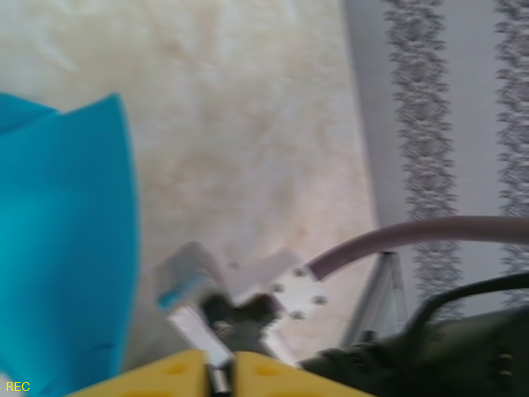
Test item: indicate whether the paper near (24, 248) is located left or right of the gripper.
Left
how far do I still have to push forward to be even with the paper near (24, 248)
Around 6.7 centimeters
